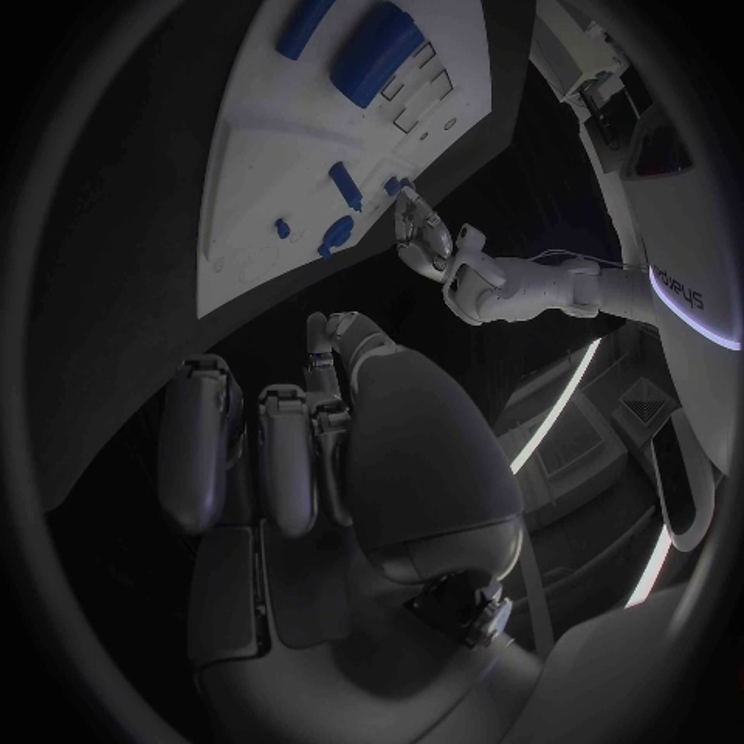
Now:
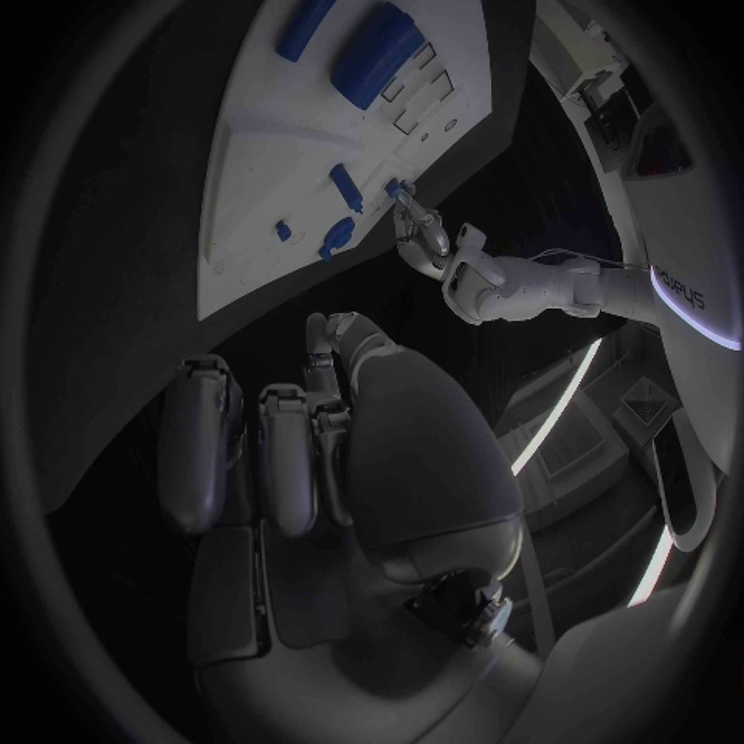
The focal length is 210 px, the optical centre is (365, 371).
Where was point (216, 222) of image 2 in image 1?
[215, 219]
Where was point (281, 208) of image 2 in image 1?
[280, 206]
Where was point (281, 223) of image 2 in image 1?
[280, 221]
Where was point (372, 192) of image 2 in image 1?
[372, 191]
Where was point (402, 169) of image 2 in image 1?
[401, 168]
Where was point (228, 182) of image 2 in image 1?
[228, 179]
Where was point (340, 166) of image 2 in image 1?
[339, 164]
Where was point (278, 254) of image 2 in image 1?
[277, 252]
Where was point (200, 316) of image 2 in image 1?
[199, 314]
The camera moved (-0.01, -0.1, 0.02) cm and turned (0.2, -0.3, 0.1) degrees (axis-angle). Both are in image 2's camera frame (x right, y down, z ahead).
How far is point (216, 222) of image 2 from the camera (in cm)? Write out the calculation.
In image 1: (215, 219)
Lens distortion: too large to triangulate
Depth ≈ 12.0 cm
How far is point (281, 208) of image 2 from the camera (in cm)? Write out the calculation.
In image 1: (280, 206)
Lens distortion: too large to triangulate
Depth ≈ 16.9 cm
